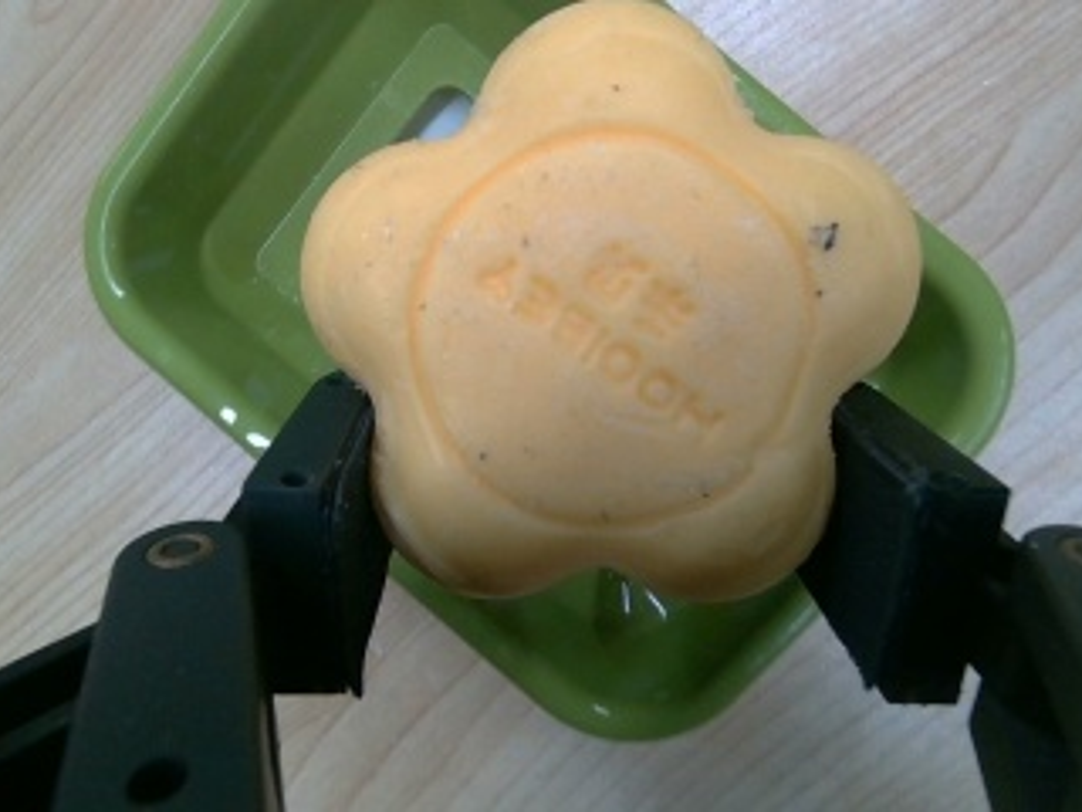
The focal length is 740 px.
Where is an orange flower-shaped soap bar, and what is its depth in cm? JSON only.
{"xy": [613, 275], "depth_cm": 5.9}
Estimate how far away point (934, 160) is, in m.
0.133
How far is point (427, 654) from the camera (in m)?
0.155
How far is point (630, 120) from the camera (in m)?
0.059
